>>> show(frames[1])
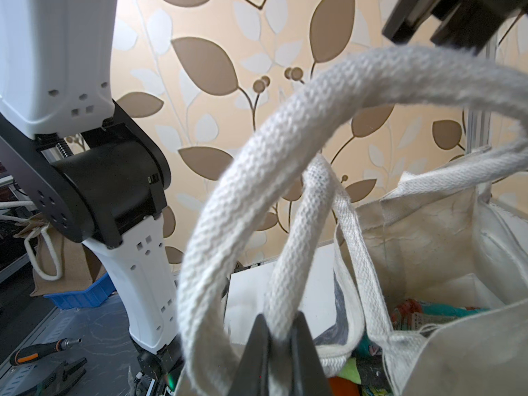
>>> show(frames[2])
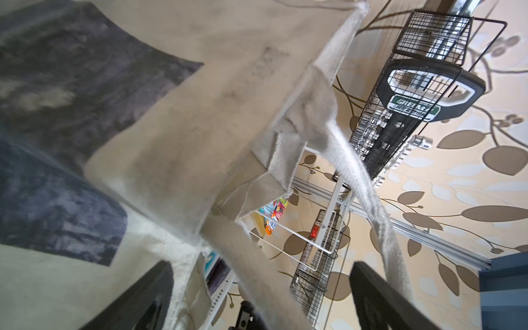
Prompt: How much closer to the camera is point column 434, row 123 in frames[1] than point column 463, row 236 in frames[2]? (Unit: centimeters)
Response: 13.9 centimetres.

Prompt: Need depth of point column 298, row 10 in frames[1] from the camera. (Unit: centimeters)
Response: Around 47.6 centimetres.

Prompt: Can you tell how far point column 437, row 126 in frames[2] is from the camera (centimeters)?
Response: Around 47.9 centimetres.

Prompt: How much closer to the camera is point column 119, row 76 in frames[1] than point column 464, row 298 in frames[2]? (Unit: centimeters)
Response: 16.8 centimetres.

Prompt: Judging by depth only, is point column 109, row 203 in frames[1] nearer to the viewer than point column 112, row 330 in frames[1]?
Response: Yes.

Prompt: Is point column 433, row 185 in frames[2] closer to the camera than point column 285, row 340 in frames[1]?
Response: No.

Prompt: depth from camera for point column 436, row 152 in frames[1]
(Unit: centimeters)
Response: Around 59.7 centimetres.

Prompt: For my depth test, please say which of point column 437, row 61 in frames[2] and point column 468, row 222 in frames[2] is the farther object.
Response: Point column 468, row 222 in frames[2].

